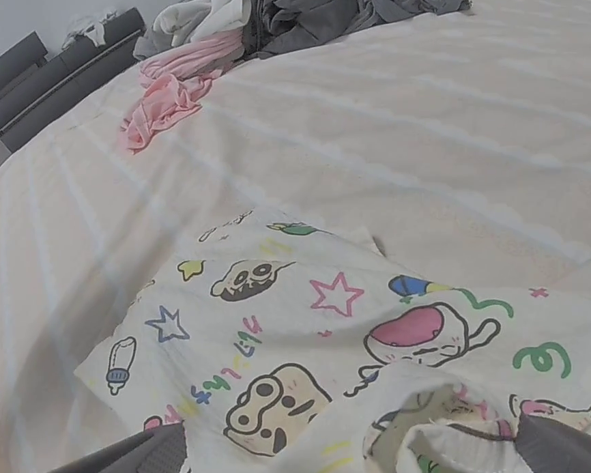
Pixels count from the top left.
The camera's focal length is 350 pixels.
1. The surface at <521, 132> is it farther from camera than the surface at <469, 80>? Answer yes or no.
no
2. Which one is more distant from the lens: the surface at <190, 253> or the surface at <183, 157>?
the surface at <183, 157>
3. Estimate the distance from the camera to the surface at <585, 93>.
26.8 cm
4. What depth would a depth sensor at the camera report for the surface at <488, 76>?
33.8 cm
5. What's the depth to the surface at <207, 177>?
37.8 cm
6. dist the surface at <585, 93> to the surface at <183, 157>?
46.0 cm
